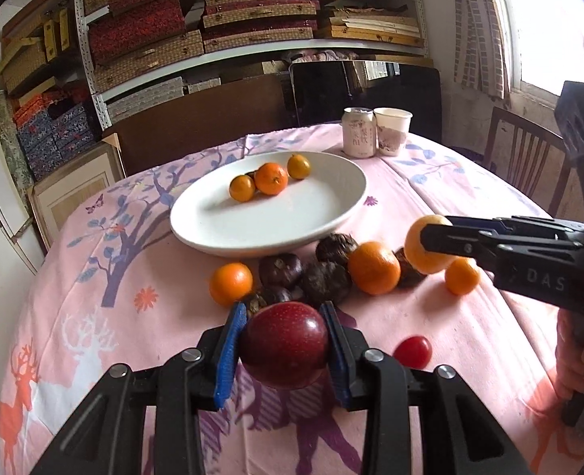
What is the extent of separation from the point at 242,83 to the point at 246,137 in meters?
0.607

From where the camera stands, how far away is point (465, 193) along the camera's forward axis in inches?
12.04

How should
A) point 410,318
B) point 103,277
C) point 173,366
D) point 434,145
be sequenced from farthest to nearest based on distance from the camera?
1. point 434,145
2. point 103,277
3. point 410,318
4. point 173,366

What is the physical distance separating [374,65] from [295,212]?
1.174 meters

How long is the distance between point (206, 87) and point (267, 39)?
372mm

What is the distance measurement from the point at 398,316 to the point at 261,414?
0.133m

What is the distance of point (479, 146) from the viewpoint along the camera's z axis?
1.101 m

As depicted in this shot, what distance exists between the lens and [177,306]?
217 mm

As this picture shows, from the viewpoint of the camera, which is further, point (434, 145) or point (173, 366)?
point (434, 145)

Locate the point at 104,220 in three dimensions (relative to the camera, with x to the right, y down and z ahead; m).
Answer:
(-0.366, -0.037, 0.383)

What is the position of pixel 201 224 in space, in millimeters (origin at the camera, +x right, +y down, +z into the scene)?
(-116, -17, 306)

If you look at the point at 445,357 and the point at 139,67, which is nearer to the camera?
the point at 445,357

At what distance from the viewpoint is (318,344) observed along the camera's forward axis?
0.085 m

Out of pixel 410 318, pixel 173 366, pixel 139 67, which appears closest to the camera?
pixel 173 366

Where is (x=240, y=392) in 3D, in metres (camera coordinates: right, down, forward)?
(-0.036, 0.112, 0.152)

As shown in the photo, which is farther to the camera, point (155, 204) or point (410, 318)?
point (155, 204)

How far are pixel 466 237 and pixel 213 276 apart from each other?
191 mm

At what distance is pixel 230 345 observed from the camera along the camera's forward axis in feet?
0.264

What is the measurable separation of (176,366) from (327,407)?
12.3 centimetres

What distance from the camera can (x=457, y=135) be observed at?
1.218 metres

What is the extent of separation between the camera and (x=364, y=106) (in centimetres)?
111.0

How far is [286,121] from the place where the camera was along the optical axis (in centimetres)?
111.7

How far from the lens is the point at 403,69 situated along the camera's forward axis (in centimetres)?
103.1
